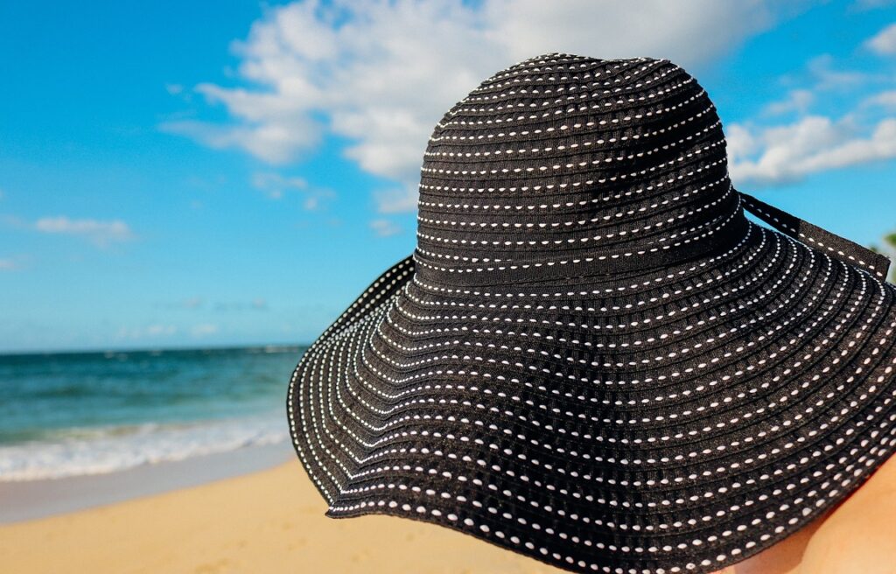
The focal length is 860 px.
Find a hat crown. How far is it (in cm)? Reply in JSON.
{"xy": [570, 168], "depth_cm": 48.3}
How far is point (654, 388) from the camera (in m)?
0.460
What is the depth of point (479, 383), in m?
0.446
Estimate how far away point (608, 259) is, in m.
0.487
